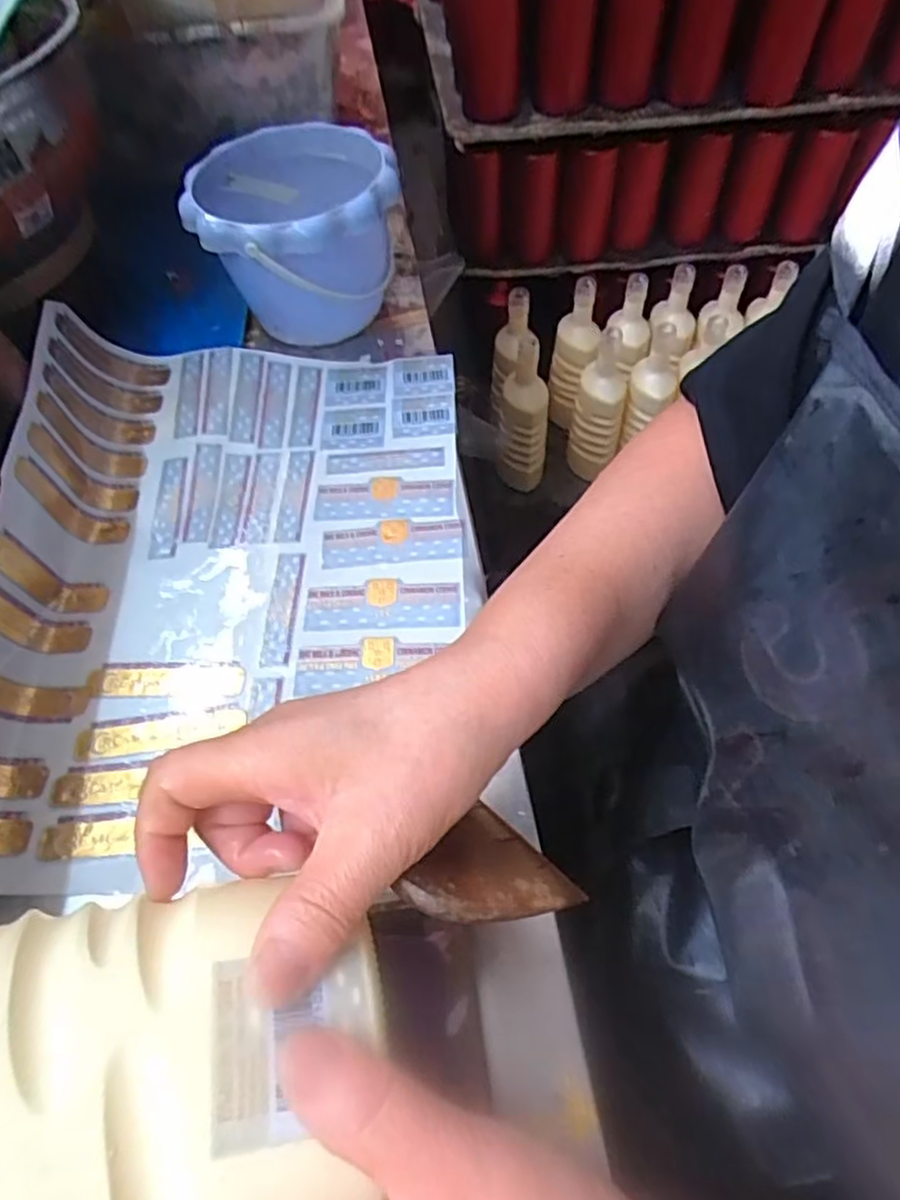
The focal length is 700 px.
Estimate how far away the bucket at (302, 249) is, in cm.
55.4
